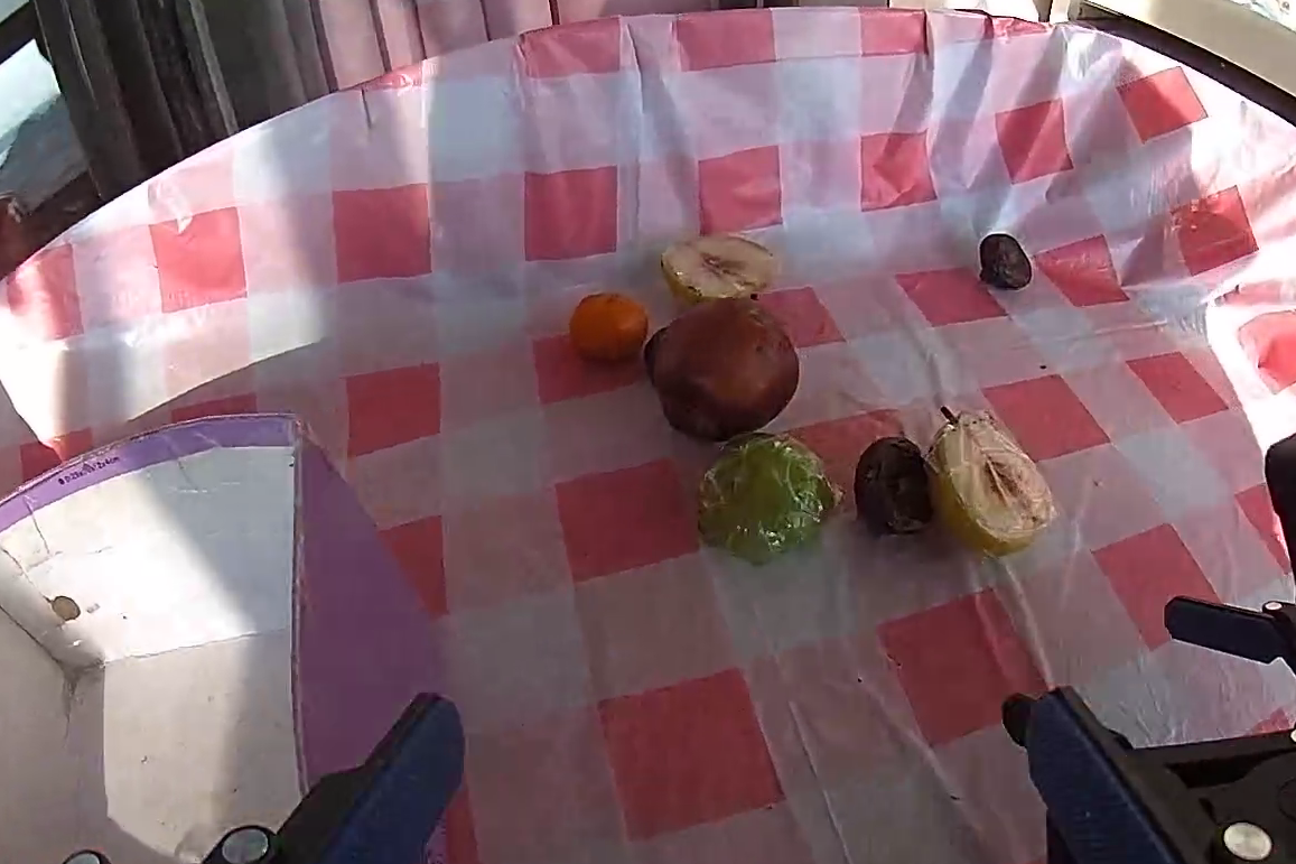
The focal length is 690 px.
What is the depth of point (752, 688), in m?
0.258
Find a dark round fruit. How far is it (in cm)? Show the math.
Pixel: (891, 474)
Endpoints: (884, 437), (898, 534)
Apparent size = √((898 - 884)² + (534 - 437)²) = 98 px
Physical size ≈ 4.1 cm
Depth = focal length × physical size / apparent size = 690 × 4.1 / 98 = 28.9 cm
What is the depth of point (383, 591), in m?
0.214
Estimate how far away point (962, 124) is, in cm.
40.7
